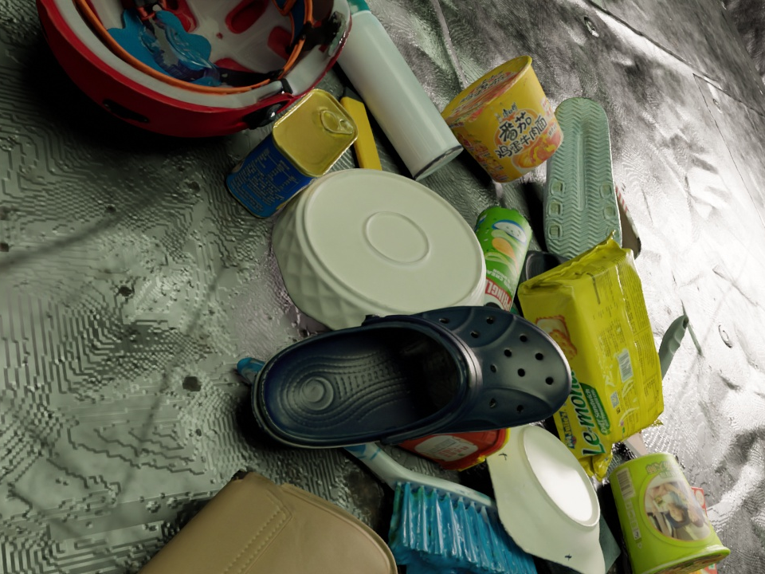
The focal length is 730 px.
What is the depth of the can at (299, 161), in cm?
64.9
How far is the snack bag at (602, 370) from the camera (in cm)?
81.9
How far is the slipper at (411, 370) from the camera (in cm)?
55.5
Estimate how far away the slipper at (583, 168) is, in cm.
100.1
